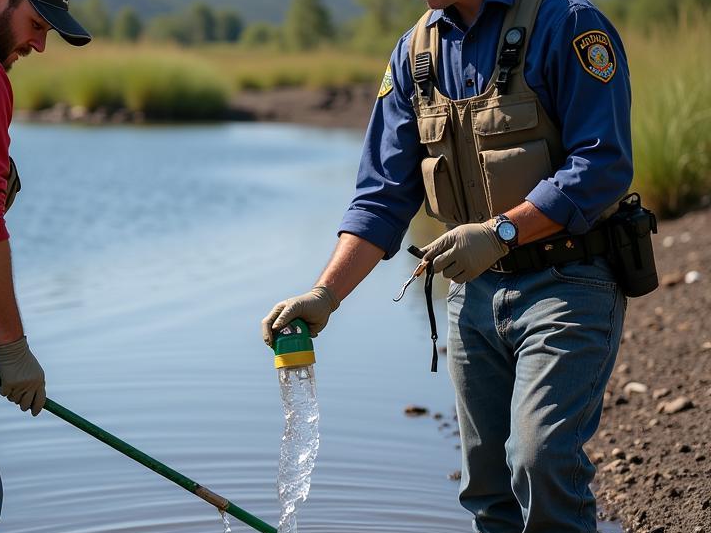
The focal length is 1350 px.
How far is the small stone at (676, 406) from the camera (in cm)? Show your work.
Endpoints: (659, 412), (692, 400)
Actual size ≈ 14.7 cm
Size in pixels = √((692 - 659)² + (412 - 400)²) = 35 px
Depth = focal length · actual size / size in pixels = 1350 · 14.7 / 35 = 567.0 cm
